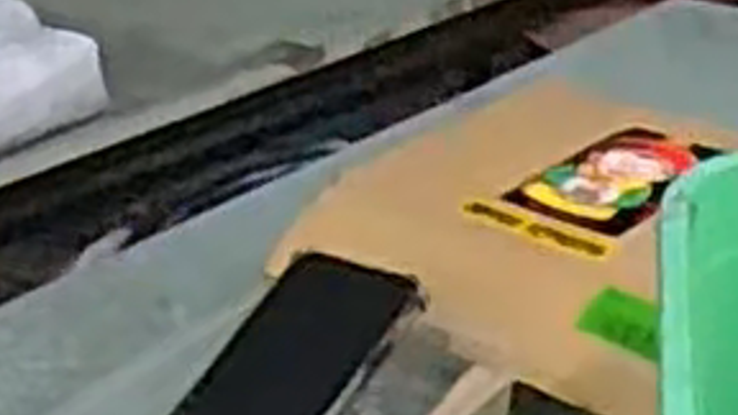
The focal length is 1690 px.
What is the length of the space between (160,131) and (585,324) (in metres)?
0.993

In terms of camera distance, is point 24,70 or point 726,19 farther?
point 24,70

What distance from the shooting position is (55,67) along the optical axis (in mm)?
1638

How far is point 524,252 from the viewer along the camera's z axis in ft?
2.960

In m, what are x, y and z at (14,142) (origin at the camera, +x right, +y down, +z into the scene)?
(-0.344, -0.063, 1.617)

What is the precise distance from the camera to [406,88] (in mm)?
1991

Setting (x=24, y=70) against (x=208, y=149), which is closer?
(x=24, y=70)

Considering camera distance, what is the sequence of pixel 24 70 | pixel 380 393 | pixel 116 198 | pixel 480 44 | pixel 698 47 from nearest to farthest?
pixel 380 393
pixel 698 47
pixel 24 70
pixel 116 198
pixel 480 44

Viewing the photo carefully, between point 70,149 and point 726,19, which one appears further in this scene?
point 70,149

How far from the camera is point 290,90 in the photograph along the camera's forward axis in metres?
1.885

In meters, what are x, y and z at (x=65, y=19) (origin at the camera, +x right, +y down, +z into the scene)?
(-0.352, -0.219, 1.938)

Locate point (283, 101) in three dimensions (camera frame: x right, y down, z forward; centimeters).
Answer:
(-9.5, -11.8, 188.0)

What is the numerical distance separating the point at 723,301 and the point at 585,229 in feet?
0.631

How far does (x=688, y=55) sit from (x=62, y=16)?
810 mm

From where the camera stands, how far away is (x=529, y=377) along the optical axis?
835 millimetres

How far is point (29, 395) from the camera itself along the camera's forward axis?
94.4 cm

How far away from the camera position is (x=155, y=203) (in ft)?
5.994

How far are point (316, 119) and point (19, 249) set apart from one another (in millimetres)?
374

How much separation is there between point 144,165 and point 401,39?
13.91 inches

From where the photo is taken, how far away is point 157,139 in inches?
70.06

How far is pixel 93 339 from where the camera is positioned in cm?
100.2

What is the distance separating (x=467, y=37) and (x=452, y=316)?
118.9 cm

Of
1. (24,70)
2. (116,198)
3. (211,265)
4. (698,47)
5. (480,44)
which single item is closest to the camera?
(211,265)
